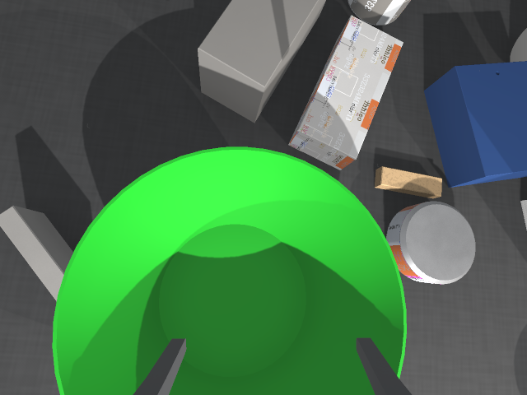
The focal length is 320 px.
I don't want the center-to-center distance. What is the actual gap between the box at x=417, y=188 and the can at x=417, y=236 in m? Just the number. 0.011
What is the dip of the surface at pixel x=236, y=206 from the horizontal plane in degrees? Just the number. 61
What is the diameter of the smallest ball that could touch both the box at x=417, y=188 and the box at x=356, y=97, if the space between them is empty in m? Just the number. 0.038
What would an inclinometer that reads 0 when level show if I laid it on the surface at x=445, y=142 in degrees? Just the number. 90
